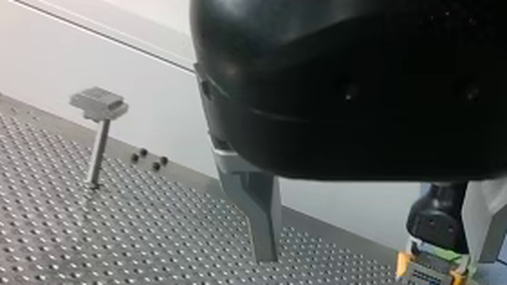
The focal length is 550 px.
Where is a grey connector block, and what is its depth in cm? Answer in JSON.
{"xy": [101, 103], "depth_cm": 54.8}
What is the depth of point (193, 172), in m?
0.778
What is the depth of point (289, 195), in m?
1.303
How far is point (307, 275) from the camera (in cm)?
63.8
